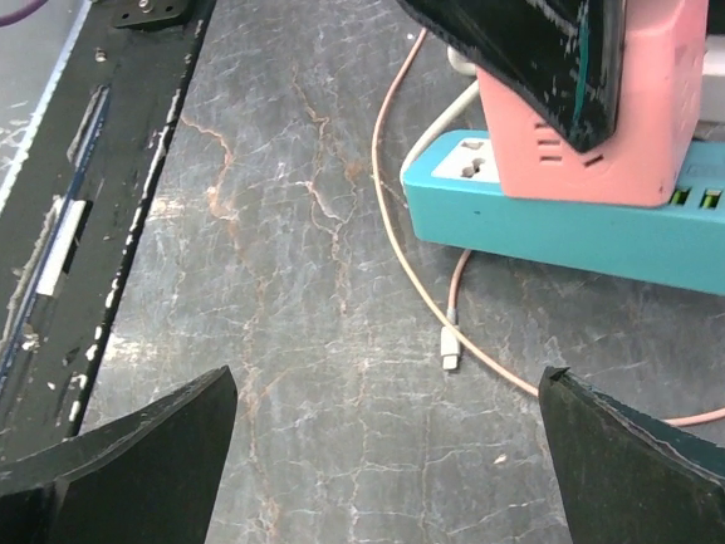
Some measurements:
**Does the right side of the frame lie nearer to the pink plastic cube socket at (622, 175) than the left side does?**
yes

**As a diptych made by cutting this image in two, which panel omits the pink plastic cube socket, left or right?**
left

